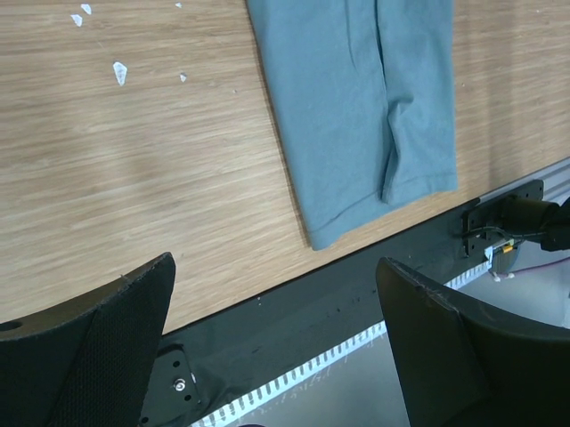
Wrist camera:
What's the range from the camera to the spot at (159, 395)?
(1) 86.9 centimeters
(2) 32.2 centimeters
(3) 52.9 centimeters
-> 2
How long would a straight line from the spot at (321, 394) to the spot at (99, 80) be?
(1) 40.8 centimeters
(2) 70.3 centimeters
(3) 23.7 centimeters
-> 1
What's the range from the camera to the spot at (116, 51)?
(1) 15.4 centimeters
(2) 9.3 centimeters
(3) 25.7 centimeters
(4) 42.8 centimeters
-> 3
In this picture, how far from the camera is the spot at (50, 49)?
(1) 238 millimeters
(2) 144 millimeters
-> 1
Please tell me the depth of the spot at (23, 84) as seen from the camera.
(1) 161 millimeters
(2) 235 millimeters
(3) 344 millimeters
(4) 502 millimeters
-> 2
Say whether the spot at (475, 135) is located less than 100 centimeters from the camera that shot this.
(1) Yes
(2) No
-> 1
